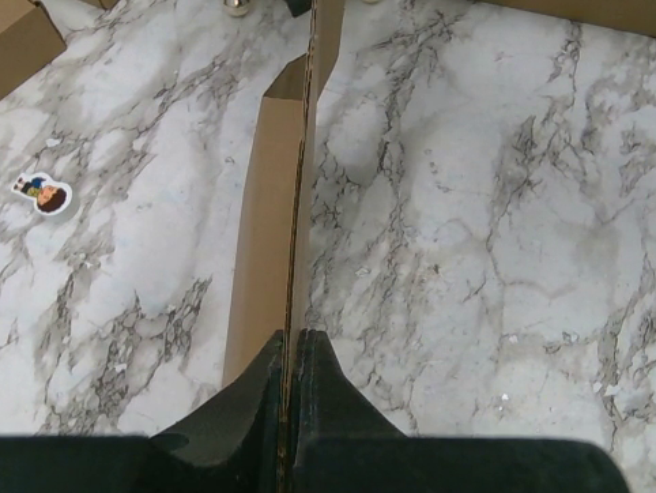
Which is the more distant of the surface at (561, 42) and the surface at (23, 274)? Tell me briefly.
Probably the surface at (561, 42).

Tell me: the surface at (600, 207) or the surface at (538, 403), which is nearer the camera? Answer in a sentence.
It's the surface at (538, 403).

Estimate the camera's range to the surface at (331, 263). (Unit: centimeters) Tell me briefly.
Roughly 41.5cm from the viewpoint.

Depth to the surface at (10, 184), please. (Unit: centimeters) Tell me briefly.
Depth: 43.5cm.

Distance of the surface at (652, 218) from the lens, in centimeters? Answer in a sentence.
I'd say 43.5cm.

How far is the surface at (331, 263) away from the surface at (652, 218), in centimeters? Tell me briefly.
26.5cm

